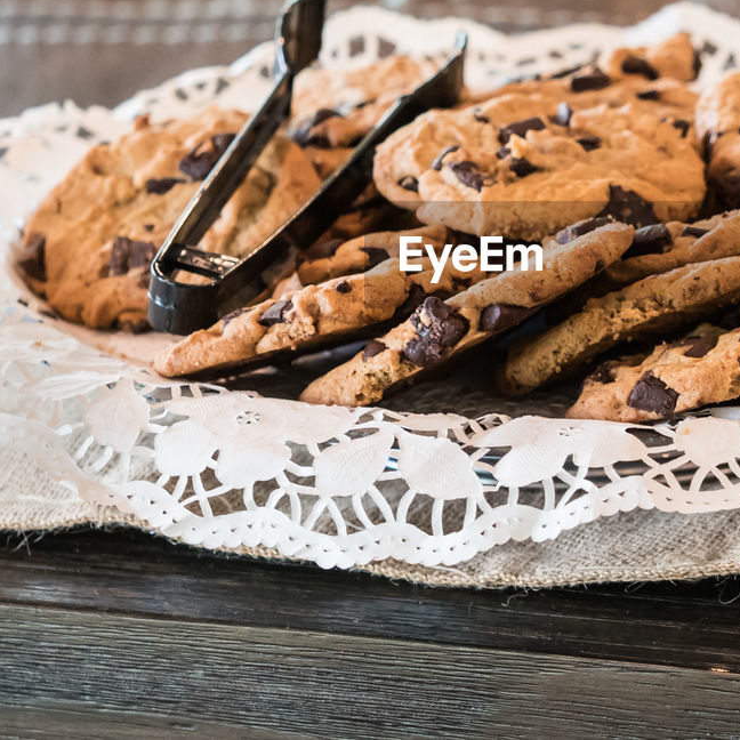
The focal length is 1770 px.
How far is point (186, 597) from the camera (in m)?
0.397
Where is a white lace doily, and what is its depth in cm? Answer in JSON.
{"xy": [467, 435], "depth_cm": 38.4}
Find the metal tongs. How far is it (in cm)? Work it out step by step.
Position in the image: (234, 167)
Endpoints: (159, 328), (457, 33)
Size in pixels = √((457 − 159)² + (328 − 33)²) = 419 px
Real size ≈ 10.4 cm
Depth = focal length × real size / size in pixels = 1770 × 10.4 / 419 = 43.9 cm
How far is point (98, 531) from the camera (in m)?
0.416
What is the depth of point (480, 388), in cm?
41.6
